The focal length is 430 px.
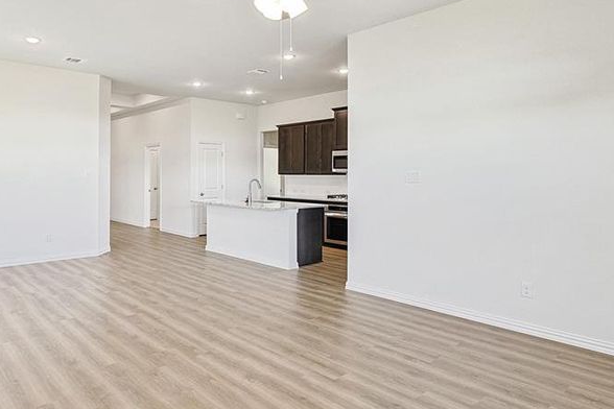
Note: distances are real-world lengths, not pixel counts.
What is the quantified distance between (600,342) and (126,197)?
10.3m

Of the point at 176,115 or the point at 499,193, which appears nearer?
the point at 499,193

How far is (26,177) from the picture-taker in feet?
19.7

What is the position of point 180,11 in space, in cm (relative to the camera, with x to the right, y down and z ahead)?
(-128, -193, 412)

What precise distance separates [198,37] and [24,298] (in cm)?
350

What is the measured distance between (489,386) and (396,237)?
195 centimetres

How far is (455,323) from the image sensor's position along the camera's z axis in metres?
4.10

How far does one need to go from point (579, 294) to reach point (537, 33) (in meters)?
2.13

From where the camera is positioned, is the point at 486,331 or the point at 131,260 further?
the point at 131,260

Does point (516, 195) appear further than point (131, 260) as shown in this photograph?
No

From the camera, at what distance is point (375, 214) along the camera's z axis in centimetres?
486

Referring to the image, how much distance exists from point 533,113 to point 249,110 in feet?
23.2

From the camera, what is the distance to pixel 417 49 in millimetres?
4446

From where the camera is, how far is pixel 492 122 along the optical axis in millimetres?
4005

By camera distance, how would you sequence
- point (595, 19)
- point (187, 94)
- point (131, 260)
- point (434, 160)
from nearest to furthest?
point (595, 19) < point (434, 160) < point (131, 260) < point (187, 94)

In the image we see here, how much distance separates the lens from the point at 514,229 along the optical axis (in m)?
3.93

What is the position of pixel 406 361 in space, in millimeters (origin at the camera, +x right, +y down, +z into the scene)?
(694, 1113, 3253)

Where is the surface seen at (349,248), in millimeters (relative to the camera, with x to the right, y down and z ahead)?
(469, 503, 5162)

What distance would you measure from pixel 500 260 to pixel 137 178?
899 centimetres

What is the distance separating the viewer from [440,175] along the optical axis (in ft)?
14.3

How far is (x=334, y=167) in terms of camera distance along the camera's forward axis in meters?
8.32

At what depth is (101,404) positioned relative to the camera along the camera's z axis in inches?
97.8

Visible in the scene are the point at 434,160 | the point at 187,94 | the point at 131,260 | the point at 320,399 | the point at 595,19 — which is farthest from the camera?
the point at 187,94
